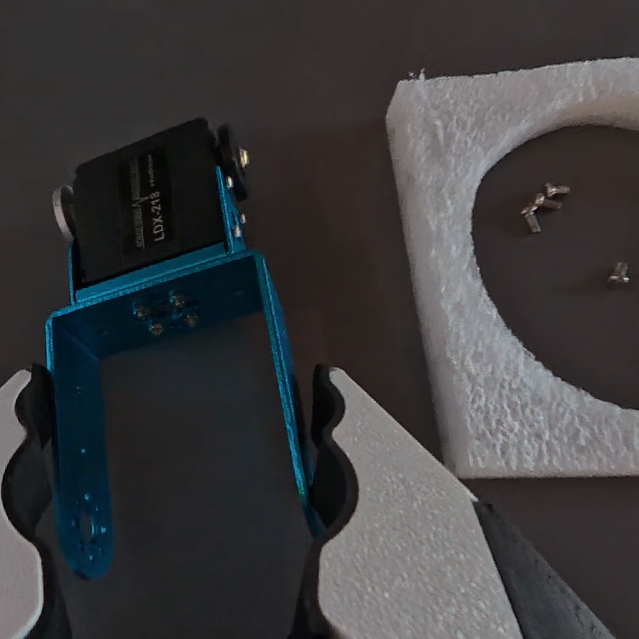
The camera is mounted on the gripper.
How far into the scene is the point at [587, 254], counting from the camera in millimetres? Tell me briefly. Depth: 190 millimetres.
In terms of distance to the camera, which is greater: the point at [449, 529] or the point at [88, 291]? Tell me briefly. The farther one is the point at [88, 291].
What distance is the black servo located at [149, 200] from the camera at in millimetres? Tell me briefly. 152 millimetres from the camera.
Report the depth value at the blue U-shaped metal bracket located at [160, 319]. Give it in millimetres. Tell me briefly. The camera is 147 millimetres from the blue U-shaped metal bracket located at [160, 319].
